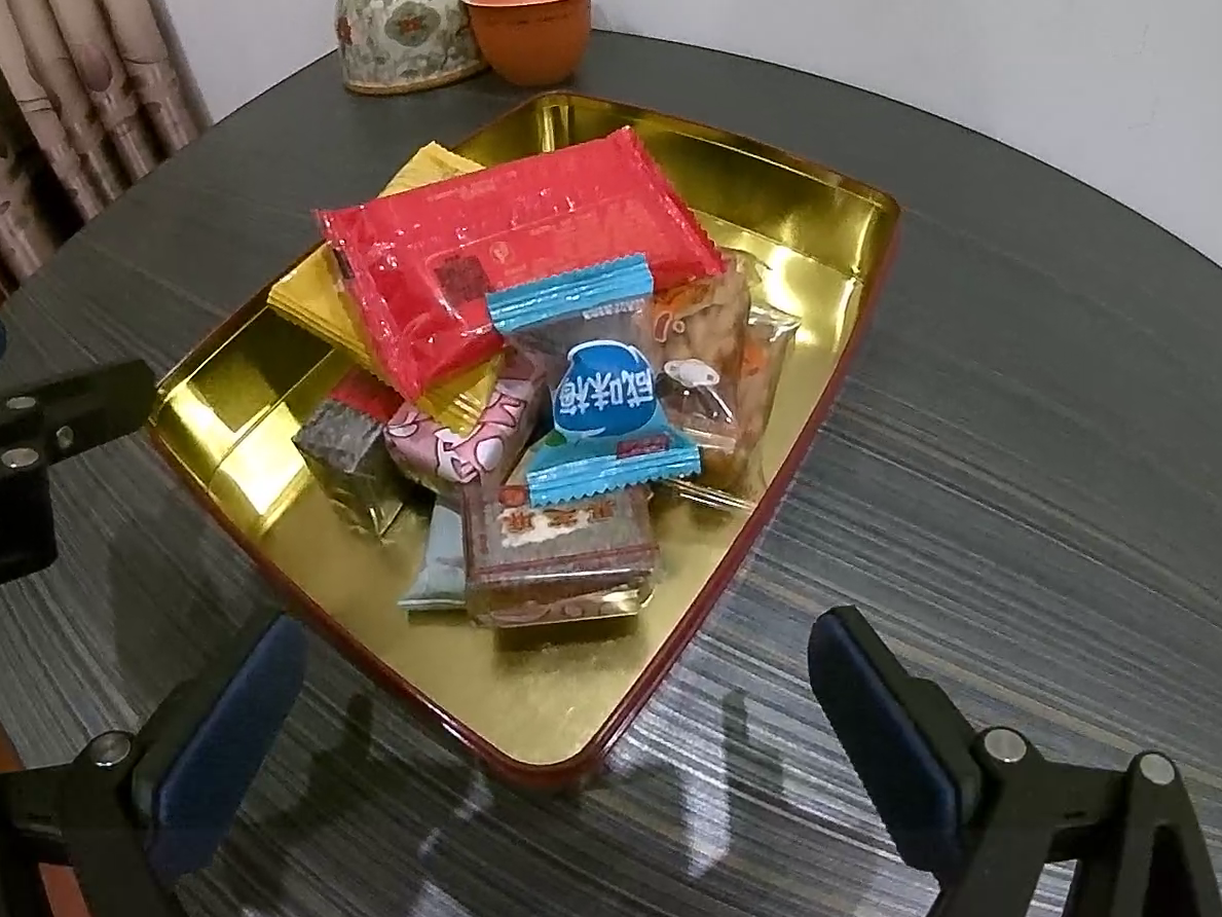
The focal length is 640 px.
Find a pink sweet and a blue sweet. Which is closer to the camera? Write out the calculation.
Pink sweet: pixel (456, 443), depth ~ 16.7 cm
Blue sweet: pixel (601, 399), depth ~ 14.6 cm
Compare the depths: 14.6 < 16.7
Answer: blue sweet
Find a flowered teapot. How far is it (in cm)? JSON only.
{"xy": [411, 11], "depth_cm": 34.8}
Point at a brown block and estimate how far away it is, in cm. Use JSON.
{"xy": [553, 548], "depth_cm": 14.5}
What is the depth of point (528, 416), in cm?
17.6
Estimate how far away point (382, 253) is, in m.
0.16
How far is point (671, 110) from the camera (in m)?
0.35
